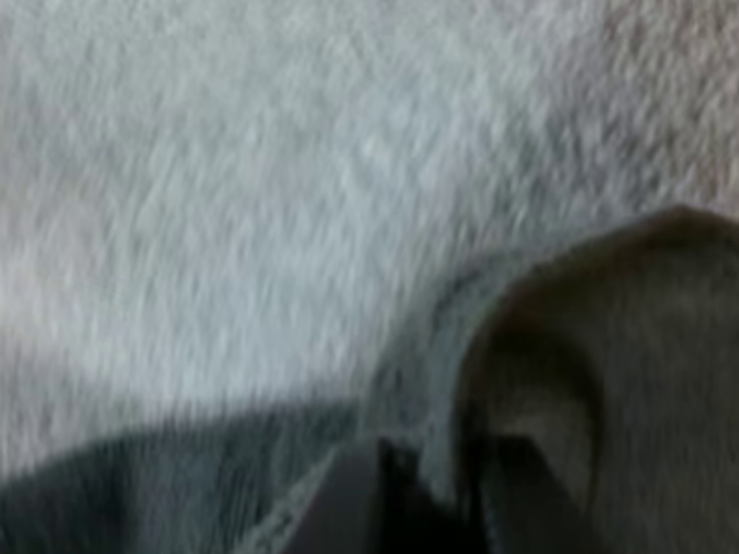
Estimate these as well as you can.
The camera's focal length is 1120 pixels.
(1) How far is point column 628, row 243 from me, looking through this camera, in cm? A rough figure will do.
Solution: Roughly 20 cm.
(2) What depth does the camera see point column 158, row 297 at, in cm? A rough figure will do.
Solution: Roughly 26 cm.
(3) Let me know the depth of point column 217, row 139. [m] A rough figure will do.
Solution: Roughly 0.24 m.
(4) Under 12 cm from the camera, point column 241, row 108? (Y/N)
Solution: N.
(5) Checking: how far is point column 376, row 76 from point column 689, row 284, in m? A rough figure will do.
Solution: Roughly 0.07 m.
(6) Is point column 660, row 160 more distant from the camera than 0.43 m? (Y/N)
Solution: N.
